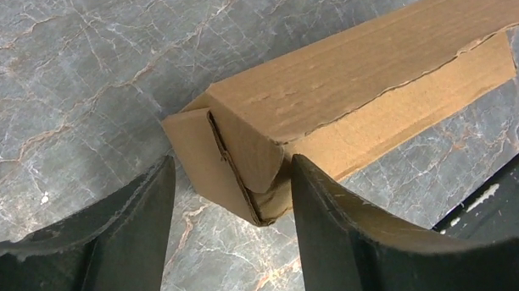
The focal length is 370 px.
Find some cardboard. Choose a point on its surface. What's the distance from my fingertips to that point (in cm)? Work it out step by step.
Where the fingertips would meet: pixel (231, 164), depth ≈ 14.9 cm
Cardboard: pixel (339, 100), depth ≈ 13.9 cm
Ahead = object depth − fingertip depth = 13.9 − 14.9 = -1.0 cm
Right of the fingertips ≈ 4.1 cm
Down from the fingertips ≈ -2.6 cm
Straight-line distance = √(ahead² + right² + down²) = √((-1.0)² + 4.1² + (-2.6)²) = 5.0 cm
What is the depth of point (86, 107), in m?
0.211
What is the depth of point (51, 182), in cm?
20.1
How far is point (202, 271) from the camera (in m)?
0.224
